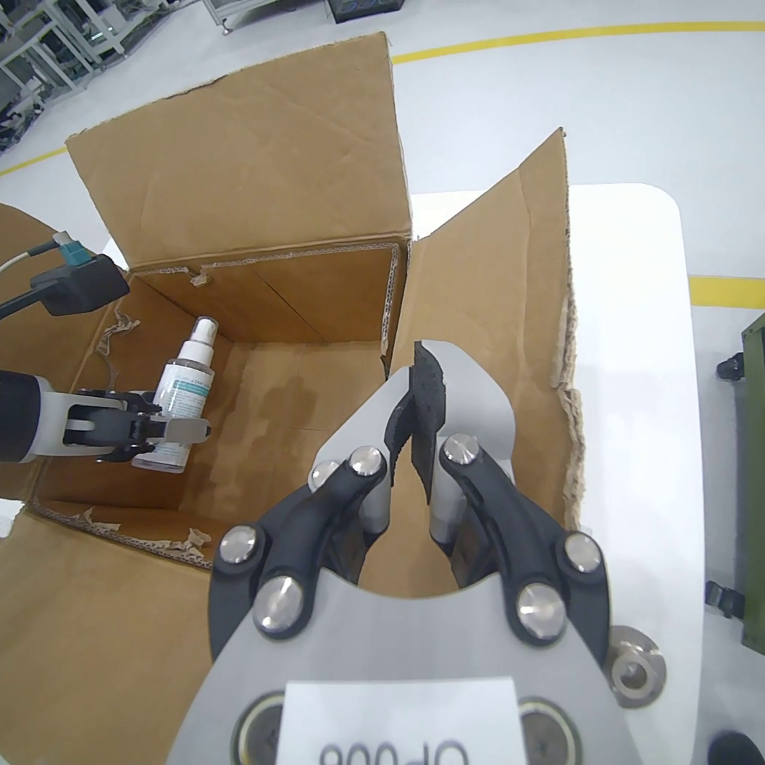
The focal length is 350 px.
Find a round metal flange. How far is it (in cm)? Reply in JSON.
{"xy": [635, 665], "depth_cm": 23.7}
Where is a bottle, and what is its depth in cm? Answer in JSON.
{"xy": [181, 394], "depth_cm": 29.7}
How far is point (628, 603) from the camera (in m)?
0.26
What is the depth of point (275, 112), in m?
0.23
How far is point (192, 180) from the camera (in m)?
0.27
